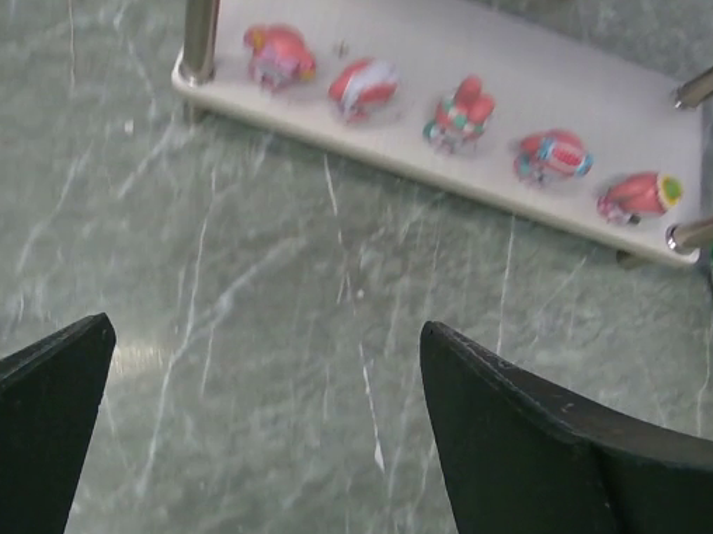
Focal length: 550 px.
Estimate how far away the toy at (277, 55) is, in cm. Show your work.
True size ~ 4.6 cm
Opposite edges: (250, 60), (309, 51)
Apparent size = sqrt((309 - 250)**2 + (60 - 51)**2) = 60 px
Depth = focal length * true size / apparent size = 550 * 4.6 / 60 = 42.2 cm
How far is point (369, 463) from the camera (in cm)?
45.9
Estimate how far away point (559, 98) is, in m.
0.521
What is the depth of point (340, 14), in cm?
50.0
